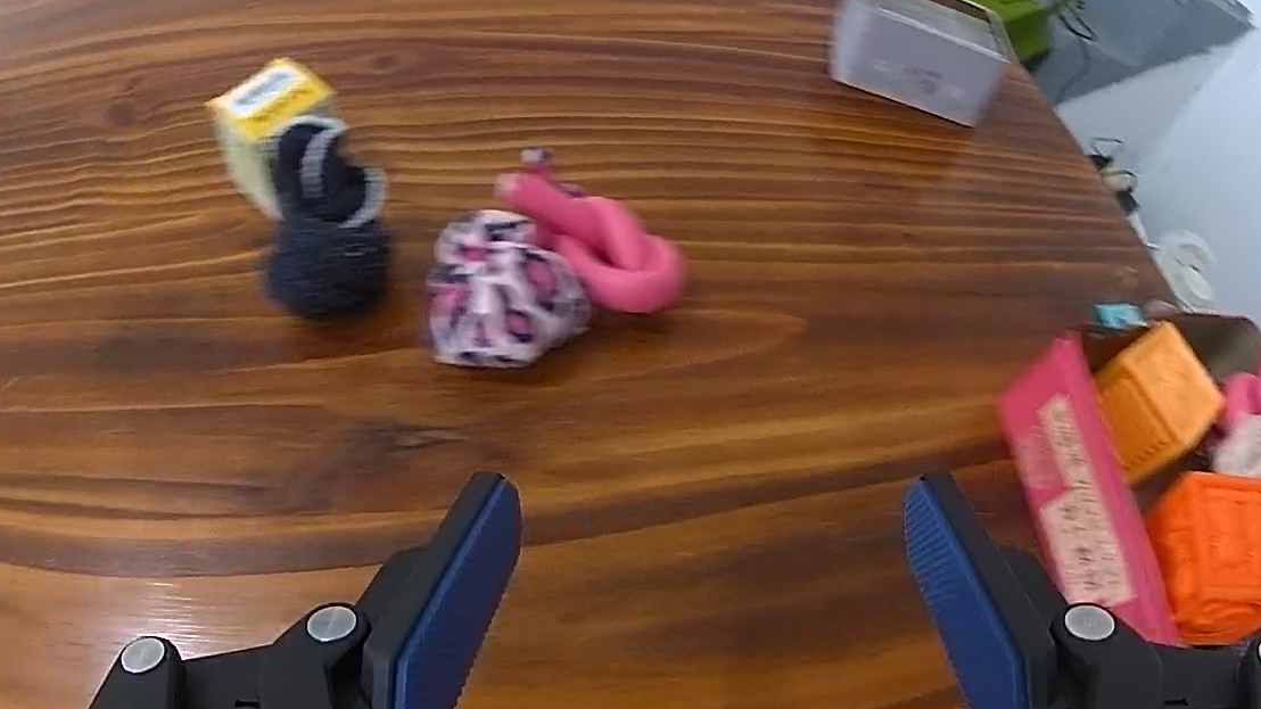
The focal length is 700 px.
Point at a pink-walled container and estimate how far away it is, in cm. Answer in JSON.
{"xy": [1072, 491], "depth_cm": 25.5}
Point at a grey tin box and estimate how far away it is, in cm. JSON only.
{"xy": [919, 58], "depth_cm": 41.7}
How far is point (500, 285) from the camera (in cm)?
24.2
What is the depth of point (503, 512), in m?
0.108
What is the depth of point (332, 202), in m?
0.237
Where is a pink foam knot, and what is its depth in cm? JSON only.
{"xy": [606, 246], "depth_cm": 29.1}
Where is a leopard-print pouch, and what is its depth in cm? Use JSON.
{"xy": [503, 297], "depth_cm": 24.1}
